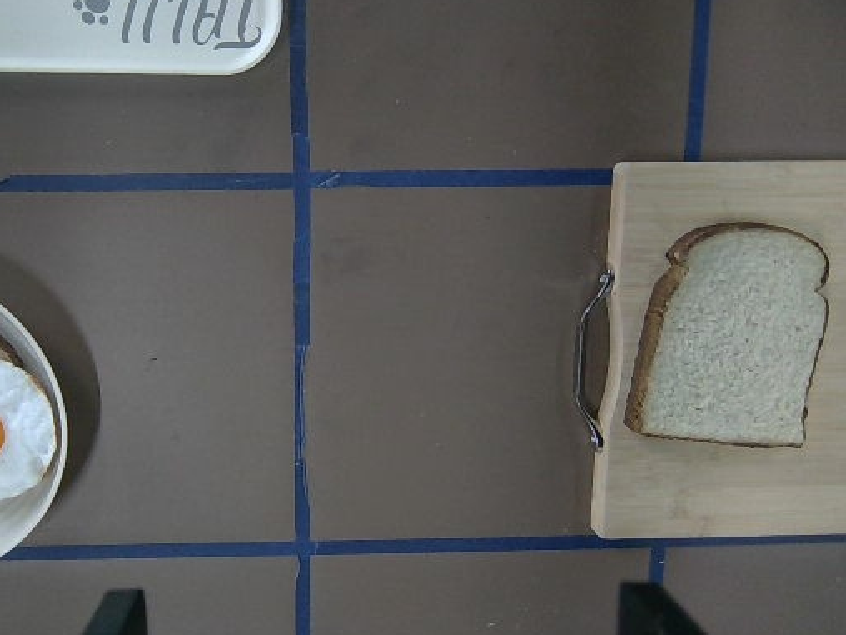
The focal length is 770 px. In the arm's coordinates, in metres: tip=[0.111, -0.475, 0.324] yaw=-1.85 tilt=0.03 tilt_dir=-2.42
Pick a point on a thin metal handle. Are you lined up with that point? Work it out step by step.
Thin metal handle: pixel (582, 360)
Where the gripper would land: (326, 349)
Error right in the image ≈ 0.162 m
Error up in the image ≈ -0.012 m
Image right, in the arm's axes = (cos(yaw), sin(yaw)) = (cos(-1.85), sin(-1.85)) = (-0.276, -0.961)
Image up, in the arm's axes = (-sin(yaw), cos(yaw)) = (0.961, -0.276)
Move = error right × image right + error up × image up = 0.162 × (-0.276, -0.961) + (-0.012) × (0.961, -0.276) = (-0.056, -0.152) m
New position = tip + move = (0.111, -0.475) + (-0.056, -0.152) = (0.055, -0.627) m
Distance to move = √((-0.056)² + (-0.152)²) = 0.162 m
Lined up (within 0.02 m)? 0.162 ≥ 0.02, so no
